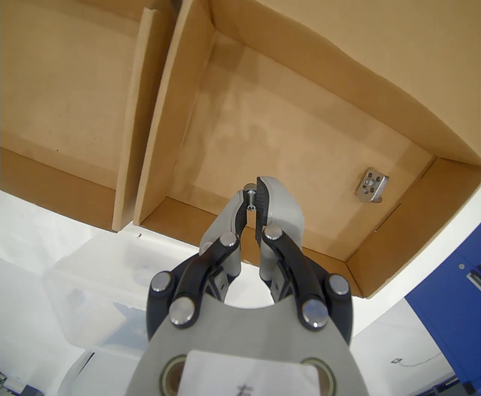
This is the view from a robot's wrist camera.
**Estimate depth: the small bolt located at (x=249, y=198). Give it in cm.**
12.6 cm

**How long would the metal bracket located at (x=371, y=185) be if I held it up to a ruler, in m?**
0.040 m

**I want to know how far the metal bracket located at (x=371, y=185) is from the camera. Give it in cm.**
22.1 cm

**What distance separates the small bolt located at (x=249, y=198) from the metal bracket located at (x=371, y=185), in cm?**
17.6 cm

